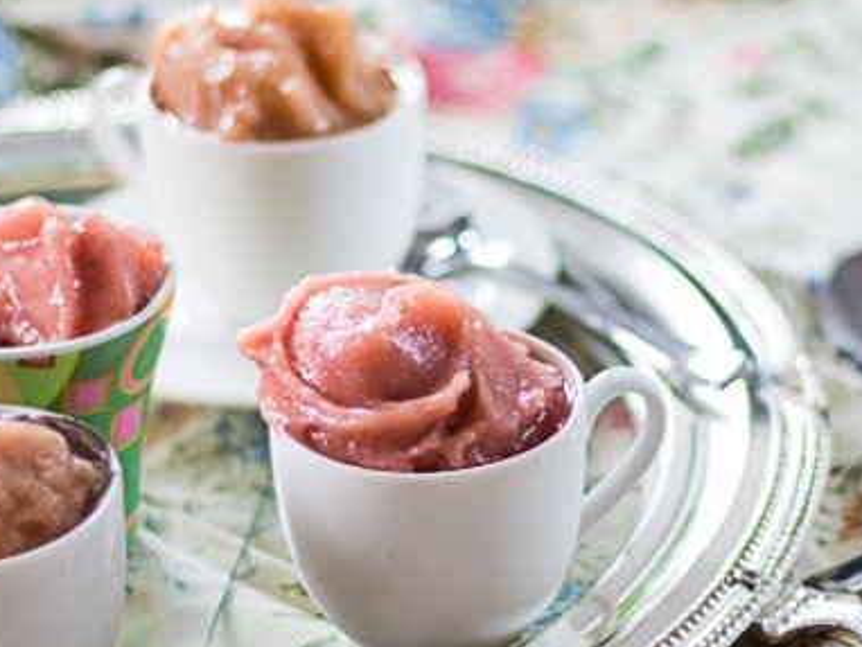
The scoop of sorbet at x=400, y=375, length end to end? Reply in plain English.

Roughly 68 millimetres at its longest.

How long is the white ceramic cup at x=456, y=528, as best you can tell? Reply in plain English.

It comes to about 79 millimetres.

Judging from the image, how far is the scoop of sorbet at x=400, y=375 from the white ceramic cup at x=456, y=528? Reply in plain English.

Best guess: 33 millimetres.

